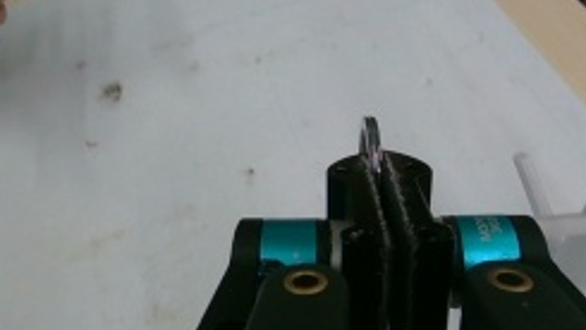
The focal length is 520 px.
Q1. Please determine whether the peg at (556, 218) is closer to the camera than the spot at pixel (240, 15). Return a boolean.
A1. true

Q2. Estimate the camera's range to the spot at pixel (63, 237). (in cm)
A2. roughly 37 cm

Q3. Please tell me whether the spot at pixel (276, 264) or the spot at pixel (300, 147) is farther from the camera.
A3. the spot at pixel (300, 147)

